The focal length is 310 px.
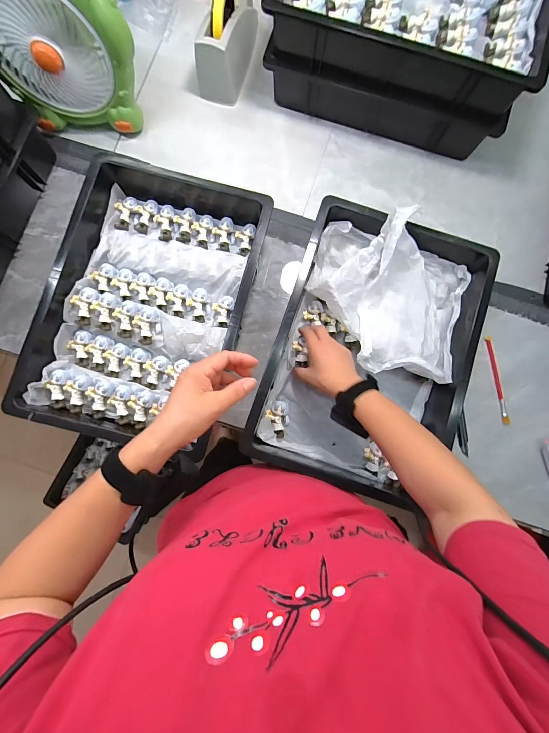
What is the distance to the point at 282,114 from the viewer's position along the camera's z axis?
64.8 centimetres

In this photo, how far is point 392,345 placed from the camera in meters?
0.55

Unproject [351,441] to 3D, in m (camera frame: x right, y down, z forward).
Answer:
(0.136, 0.133, 0.552)

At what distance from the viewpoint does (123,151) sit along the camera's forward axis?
0.63 metres

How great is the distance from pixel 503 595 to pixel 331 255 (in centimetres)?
51.5

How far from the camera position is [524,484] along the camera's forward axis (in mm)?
540

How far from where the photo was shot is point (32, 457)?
5.901 feet

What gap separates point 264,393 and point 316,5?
66.5 centimetres

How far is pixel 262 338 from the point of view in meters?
0.58

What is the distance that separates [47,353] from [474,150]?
2.886 ft

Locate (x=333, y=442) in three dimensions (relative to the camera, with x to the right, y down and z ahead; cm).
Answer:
(10.4, 13.5, 55.5)

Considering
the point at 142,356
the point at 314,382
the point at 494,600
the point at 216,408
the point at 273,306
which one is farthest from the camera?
the point at 273,306

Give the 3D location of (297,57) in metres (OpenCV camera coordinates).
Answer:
(0.040, -0.537, 0.542)

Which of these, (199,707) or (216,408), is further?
(216,408)

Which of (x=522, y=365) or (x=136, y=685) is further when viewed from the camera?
(x=522, y=365)

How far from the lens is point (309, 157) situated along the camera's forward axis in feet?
2.10

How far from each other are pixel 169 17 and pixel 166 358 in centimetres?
74.4

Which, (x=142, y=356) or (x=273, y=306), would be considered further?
(x=273, y=306)

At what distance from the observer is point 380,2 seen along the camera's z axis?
535 millimetres

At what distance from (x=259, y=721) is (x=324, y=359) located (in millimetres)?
378

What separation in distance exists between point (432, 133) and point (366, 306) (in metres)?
0.36

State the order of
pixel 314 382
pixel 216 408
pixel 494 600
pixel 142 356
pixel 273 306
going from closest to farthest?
pixel 494 600 < pixel 216 408 < pixel 314 382 < pixel 142 356 < pixel 273 306

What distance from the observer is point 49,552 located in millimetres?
272
